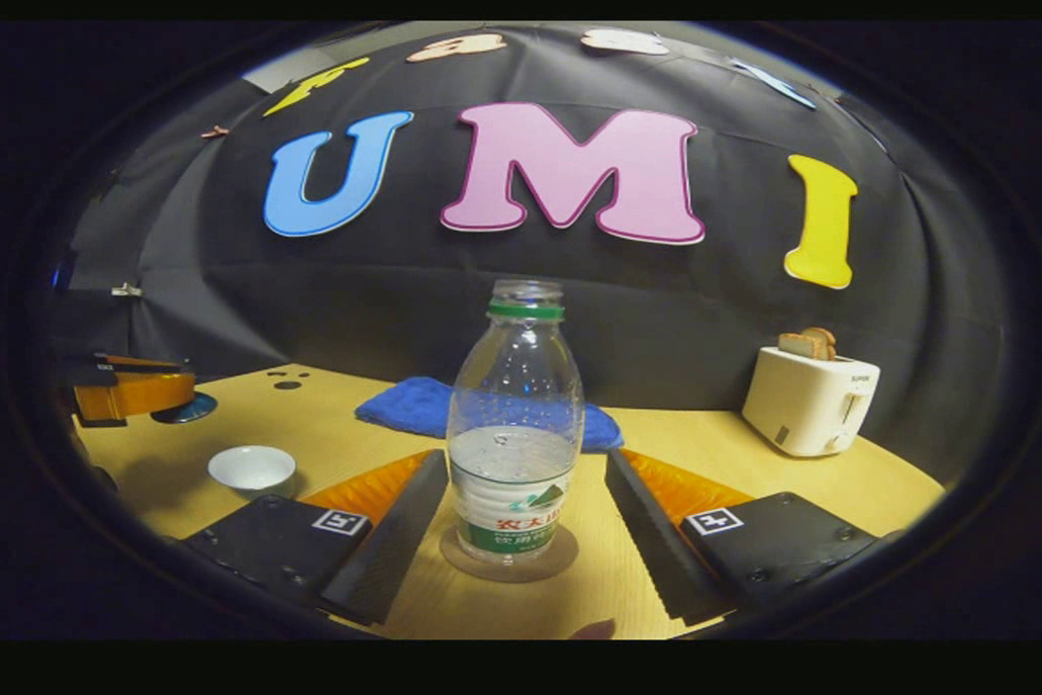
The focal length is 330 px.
<question>How much is the width of the bottle? Roughly is fine.</question>
<answer>Around 7 centimetres</answer>
